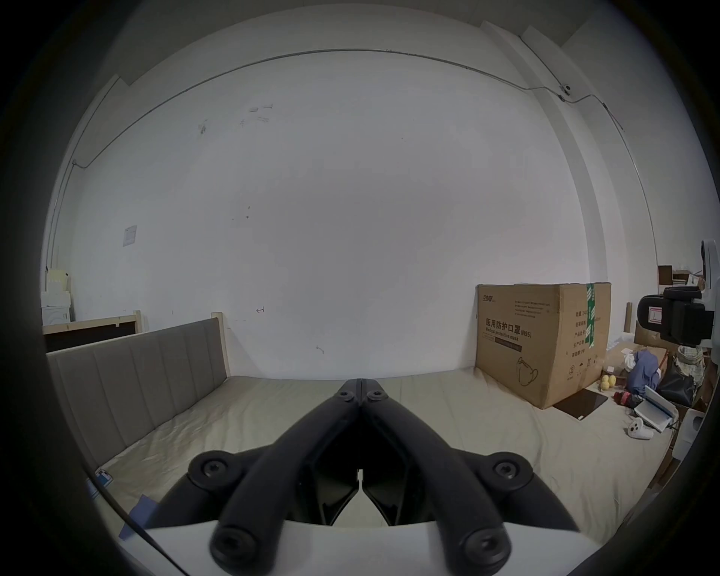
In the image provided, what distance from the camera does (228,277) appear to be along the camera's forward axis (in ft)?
3.597

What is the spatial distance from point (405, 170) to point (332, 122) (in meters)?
0.601

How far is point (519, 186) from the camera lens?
3.725ft

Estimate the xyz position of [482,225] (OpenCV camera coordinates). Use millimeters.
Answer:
(756, -392, 1141)

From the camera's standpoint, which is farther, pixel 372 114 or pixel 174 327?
pixel 372 114

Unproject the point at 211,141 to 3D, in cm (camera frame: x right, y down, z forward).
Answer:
(-111.5, -110.4, 106.9)

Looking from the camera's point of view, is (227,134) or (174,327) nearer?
(174,327)

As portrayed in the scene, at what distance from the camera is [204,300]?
1086 millimetres

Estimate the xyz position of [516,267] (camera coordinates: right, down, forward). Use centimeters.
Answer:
(102.3, -14.2, 114.9)

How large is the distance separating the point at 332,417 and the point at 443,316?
1177 millimetres

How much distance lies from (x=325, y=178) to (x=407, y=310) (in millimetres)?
886

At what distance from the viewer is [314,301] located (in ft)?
3.672

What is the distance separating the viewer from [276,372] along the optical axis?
3.633ft

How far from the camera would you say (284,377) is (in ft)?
3.637

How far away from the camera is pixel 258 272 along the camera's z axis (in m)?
1.107

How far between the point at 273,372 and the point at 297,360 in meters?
0.177

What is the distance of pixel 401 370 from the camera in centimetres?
113.2

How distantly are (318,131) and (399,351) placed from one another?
1.452 m

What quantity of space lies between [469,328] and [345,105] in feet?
5.576

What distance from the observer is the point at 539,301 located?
648 mm
